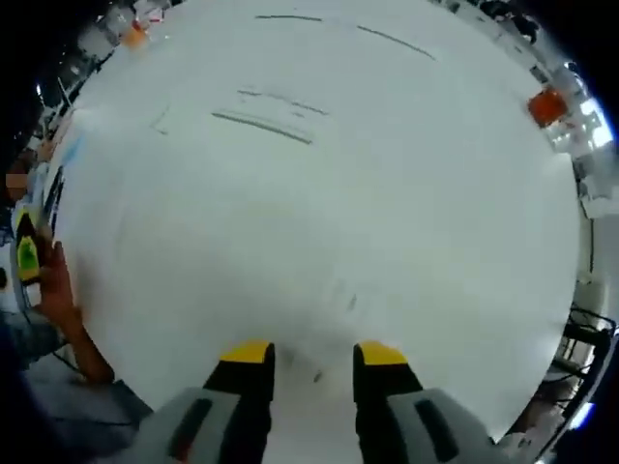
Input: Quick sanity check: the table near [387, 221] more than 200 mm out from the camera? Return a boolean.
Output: False
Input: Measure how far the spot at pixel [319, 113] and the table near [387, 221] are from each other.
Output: 99 mm
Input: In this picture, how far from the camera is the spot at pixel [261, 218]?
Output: 133 mm
